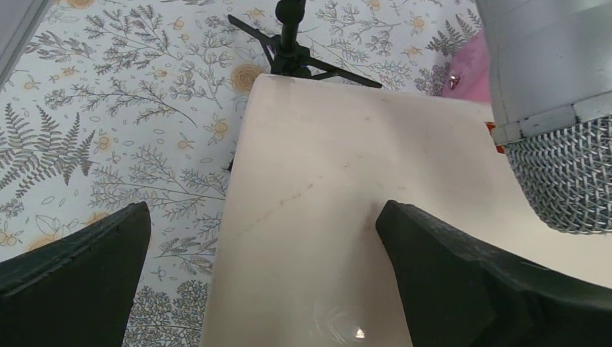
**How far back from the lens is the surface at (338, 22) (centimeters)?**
The surface at (338, 22) sits about 50.5cm away.

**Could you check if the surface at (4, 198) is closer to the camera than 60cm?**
yes

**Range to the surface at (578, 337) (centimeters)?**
It's about 6.4cm away.

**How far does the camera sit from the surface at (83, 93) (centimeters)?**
Estimated at 42.8cm.

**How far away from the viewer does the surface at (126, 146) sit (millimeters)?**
Close to 413mm.

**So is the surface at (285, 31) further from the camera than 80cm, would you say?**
no

